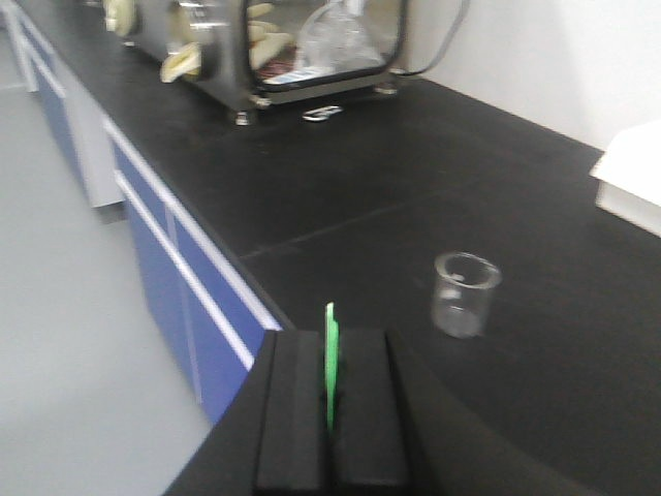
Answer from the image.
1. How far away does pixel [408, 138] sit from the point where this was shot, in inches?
about 38 in
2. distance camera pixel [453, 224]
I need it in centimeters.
about 72 cm
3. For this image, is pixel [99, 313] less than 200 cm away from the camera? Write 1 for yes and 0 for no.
1
